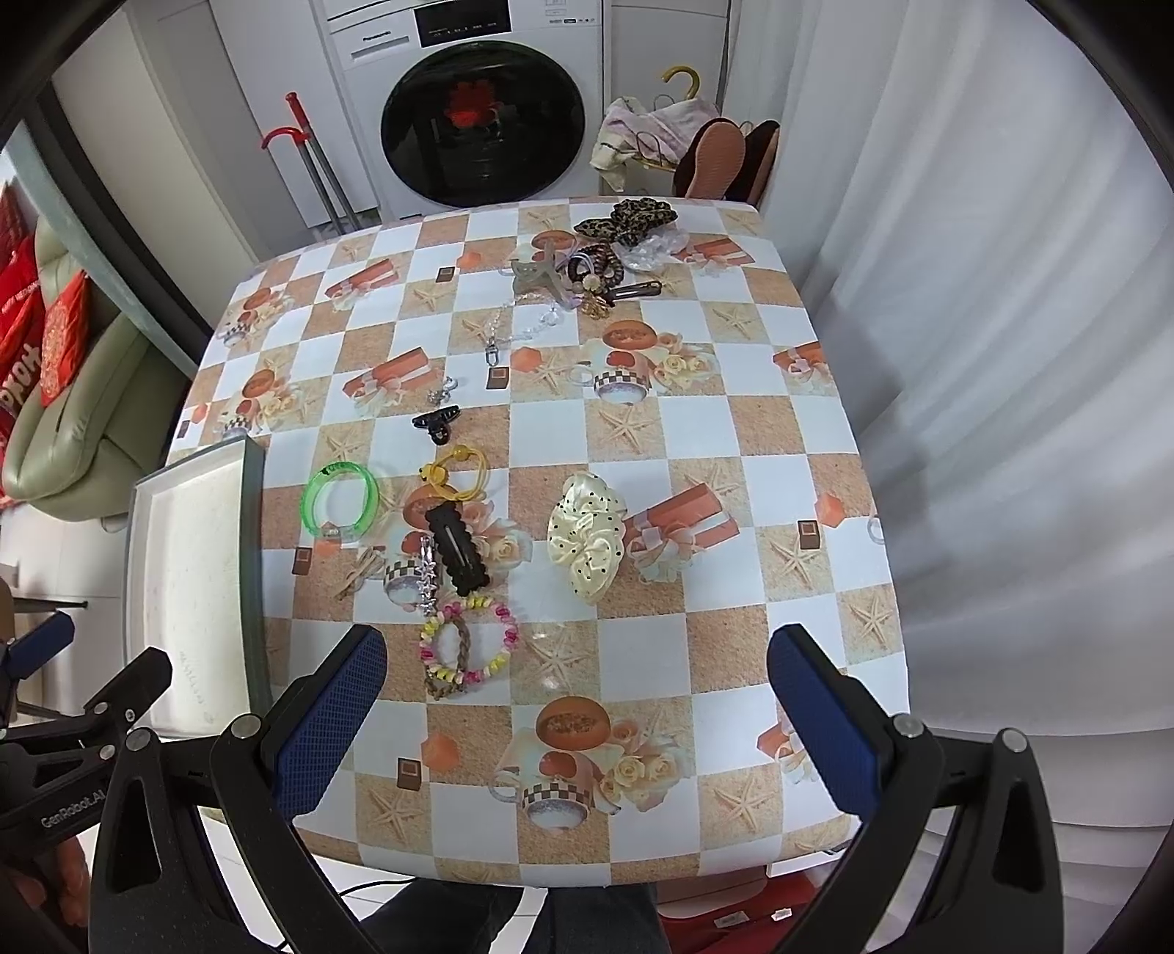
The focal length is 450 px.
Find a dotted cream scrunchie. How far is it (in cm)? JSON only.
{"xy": [585, 531], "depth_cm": 29.5}
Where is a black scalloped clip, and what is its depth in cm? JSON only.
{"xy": [454, 544], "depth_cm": 34.6}
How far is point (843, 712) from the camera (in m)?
0.07
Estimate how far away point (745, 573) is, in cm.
33.5
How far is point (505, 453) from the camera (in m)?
0.38
